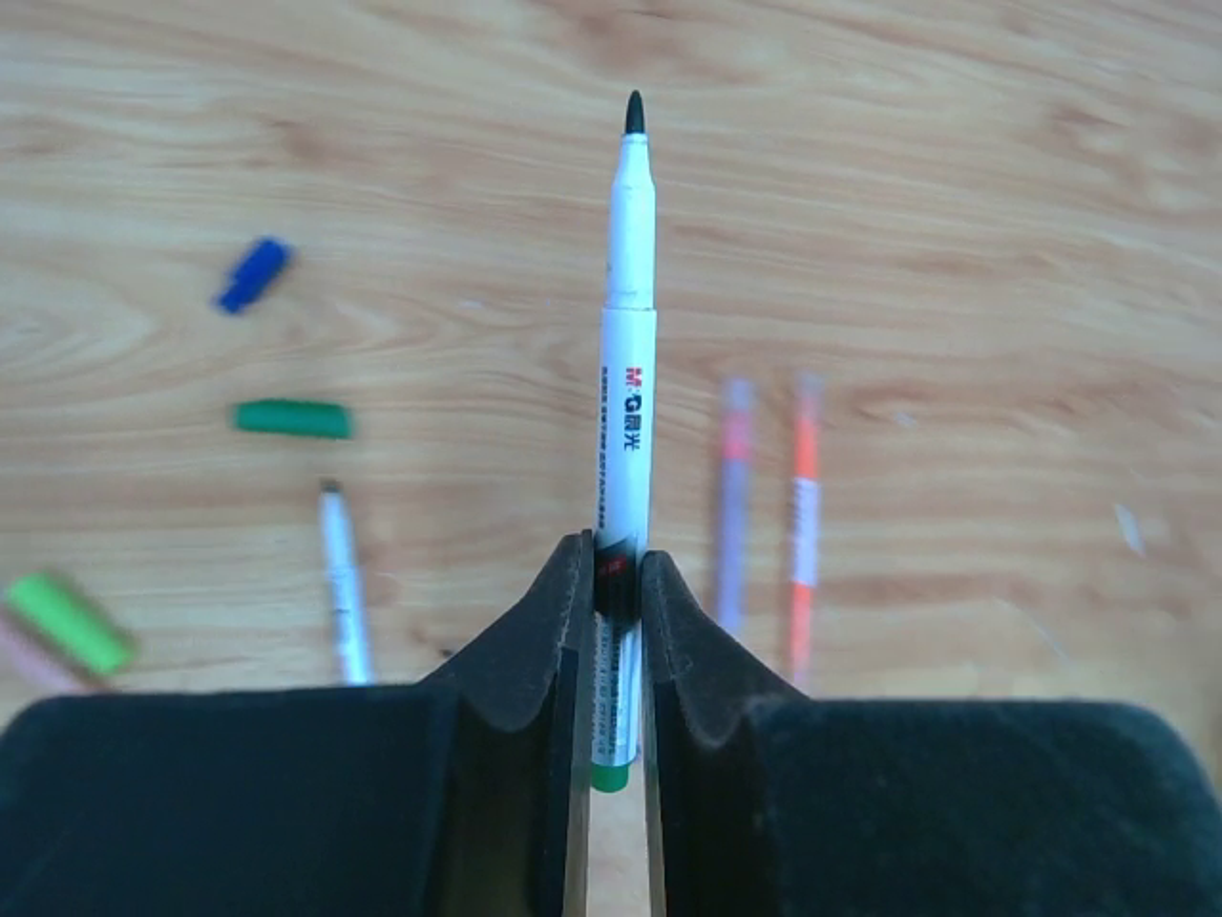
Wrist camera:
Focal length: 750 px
how far between the green cap at 48,606 and the dark blue cap at 260,266 14.0 centimetres.
How long is the green cap at 48,606 at its longest point? 4.4 centimetres.
Out of the dark blue cap at 260,266 and the green cap at 48,606, which one is the farther away? The dark blue cap.
